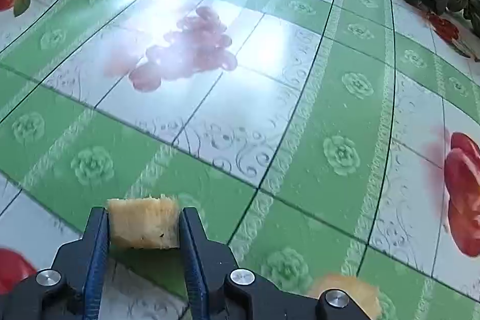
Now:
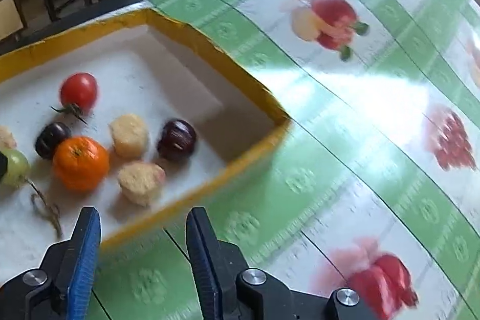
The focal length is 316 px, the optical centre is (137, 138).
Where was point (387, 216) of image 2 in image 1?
[3, 193]
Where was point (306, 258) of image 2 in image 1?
out of view
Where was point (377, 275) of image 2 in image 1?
out of view
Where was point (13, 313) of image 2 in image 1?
on the gripper
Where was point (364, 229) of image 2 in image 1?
out of view
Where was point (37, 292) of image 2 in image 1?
on the gripper
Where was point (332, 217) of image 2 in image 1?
out of view
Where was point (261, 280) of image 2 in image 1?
on the gripper
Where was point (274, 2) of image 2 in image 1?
out of view
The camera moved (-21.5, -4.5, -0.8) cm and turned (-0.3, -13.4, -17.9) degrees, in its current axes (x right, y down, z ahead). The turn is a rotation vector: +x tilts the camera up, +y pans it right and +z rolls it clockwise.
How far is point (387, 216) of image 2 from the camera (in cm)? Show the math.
In image 1: (3, 193)
Lens distortion: too large to triangulate
Estimated depth ≈ 16.8 cm
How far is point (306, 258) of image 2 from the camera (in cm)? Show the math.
In image 1: out of view, so can't triangulate
Estimated depth ≈ 16.6 cm
